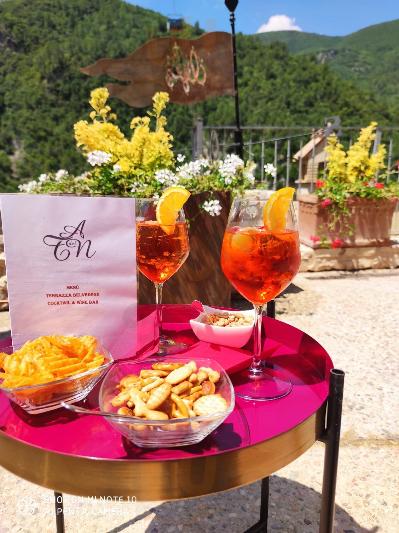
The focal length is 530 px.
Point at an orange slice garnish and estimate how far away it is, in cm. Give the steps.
Position in the image: (171, 207)
Opposite edges: (162, 228), (179, 187)
Span in the image = sqrt((179 - 162)^2 + (228 - 187)^2) = 44 px
Physical span ≈ 5.7 cm
Distance = focal length * physical span / span in the image = 530 * 5.7 / 44 = 68.7 cm
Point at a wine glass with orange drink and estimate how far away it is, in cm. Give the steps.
Position in the image: (260, 275)
Opposite edges: (259, 398), (262, 200)
Span in the image = sqrt((262 - 259)^2 + (398 - 200)^2) = 198 px
Physical span ≈ 23.4 cm
Distance = focal length * physical span / span in the image = 530 * 23.4 / 198 = 62.6 cm
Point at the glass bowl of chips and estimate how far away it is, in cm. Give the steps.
Position in the image: (167, 399)
Opposite edges: (100, 403), (234, 397)
Span in the image = sqrt((234 - 100)^2 + (403 - 397)^2) = 134 px
Physical span ≈ 12.8 cm
Distance = focal length * physical span / span in the image = 530 * 12.8 / 134 = 50.6 cm
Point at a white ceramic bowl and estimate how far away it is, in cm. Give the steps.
Position in the image: (222, 332)
Opposite edges: (190, 324), (251, 334)
Span in the image = sqrt((251 - 190)^2 + (334 - 324)^2) = 62 px
Physical span ≈ 8.0 cm
Distance = focal length * physical span / span in the image = 530 * 8.0 / 62 = 68.4 cm
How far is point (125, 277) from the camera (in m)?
0.628
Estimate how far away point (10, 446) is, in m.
0.500
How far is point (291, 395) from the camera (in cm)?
59.7
